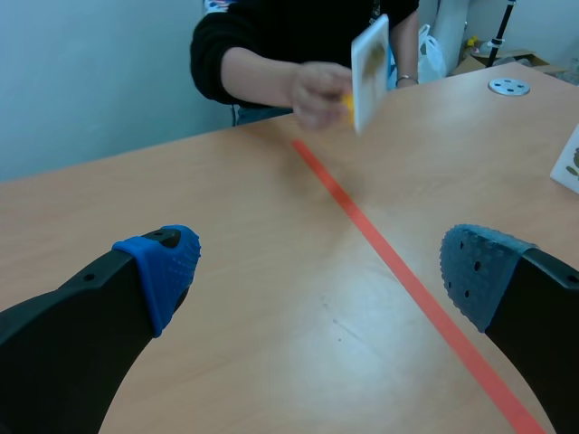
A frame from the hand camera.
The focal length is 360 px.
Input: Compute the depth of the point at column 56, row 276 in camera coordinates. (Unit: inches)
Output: 16.3 inches.
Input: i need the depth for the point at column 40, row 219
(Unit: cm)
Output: 48.7 centimetres.
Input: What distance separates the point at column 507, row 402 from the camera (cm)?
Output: 29.6 centimetres.
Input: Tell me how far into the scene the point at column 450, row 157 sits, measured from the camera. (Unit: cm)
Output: 55.2 centimetres.
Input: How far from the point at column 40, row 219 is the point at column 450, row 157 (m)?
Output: 0.605 metres.
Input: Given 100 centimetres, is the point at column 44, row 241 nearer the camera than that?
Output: Yes.
